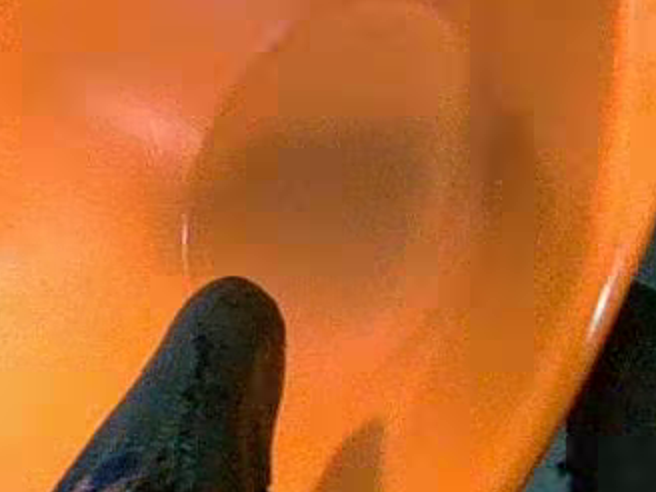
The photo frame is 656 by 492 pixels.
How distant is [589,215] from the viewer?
2.89 inches

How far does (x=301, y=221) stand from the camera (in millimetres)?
178

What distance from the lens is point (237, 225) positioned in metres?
0.195

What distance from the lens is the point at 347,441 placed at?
142 mm

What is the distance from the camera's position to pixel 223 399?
7.5 centimetres

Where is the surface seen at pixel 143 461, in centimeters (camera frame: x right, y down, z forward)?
(-1.5, 1.8, 6.8)

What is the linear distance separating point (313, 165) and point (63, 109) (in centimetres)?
7.3

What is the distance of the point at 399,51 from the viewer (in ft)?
0.549

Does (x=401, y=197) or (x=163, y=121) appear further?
(x=163, y=121)

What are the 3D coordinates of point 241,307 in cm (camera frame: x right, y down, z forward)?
(-1.0, 0.7, 9.1)

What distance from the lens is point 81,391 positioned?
0.634ft

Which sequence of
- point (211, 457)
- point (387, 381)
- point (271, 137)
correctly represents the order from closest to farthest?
point (211, 457)
point (387, 381)
point (271, 137)

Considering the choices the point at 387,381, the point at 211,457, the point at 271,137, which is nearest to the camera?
the point at 211,457

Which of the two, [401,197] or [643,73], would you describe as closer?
[643,73]

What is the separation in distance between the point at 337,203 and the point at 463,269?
4.1 cm

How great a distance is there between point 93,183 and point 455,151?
10.4 cm

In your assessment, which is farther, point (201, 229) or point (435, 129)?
point (201, 229)

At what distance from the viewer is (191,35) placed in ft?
0.662

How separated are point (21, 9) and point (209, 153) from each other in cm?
5.8

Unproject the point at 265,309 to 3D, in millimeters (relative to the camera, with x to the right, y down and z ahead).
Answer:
(-7, 7, 92)

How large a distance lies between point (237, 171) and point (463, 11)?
0.071 metres

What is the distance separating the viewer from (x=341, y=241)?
0.167 metres

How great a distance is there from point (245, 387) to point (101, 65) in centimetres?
14.9
